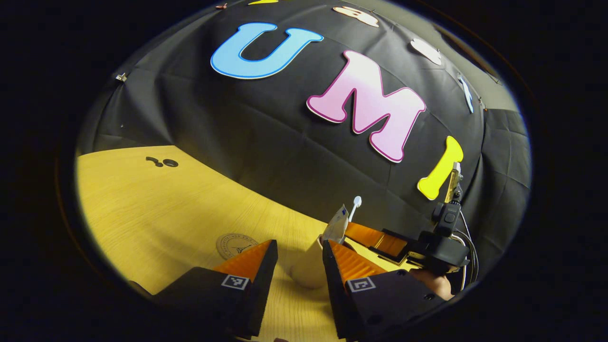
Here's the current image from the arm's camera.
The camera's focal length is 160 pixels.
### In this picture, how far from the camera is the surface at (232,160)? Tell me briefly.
The depth is 46.7 cm.

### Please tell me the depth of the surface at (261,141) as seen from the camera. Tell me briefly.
About 42.7 cm from the camera.

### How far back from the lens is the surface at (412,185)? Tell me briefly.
Roughly 47.9 cm.

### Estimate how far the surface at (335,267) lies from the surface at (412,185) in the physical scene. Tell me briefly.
Approximately 55.3 cm.

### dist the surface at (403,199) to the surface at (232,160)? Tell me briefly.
approx 65.5 cm

